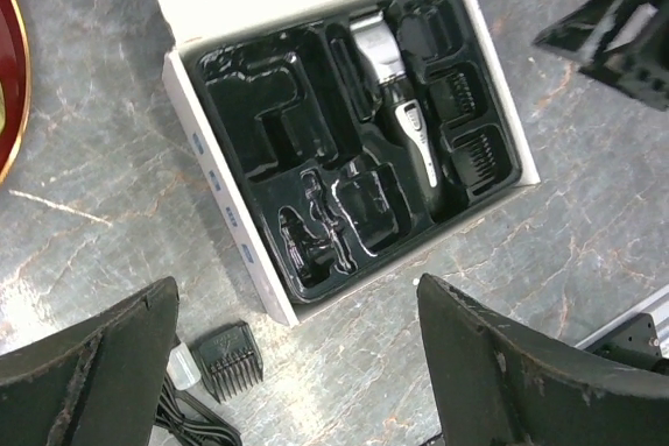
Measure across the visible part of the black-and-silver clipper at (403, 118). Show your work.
Actual span ≈ 17.3 cm
Edges: (366, 17), (438, 210)
Span in the image = √((438 − 366)² + (210 − 17)²) = 206 px
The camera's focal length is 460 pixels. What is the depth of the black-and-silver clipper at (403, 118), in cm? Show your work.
Distance from the camera = focal length × actual span ÷ span in the image = 460 × 17.3 ÷ 206 = 38.6 cm
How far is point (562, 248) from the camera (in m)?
0.516
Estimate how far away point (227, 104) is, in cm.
33.5
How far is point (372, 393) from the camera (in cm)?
41.7
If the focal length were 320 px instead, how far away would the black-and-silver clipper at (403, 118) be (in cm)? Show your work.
Distance from the camera = focal length × actual span ÷ span in the image = 320 × 17.3 ÷ 206 = 26.9 cm
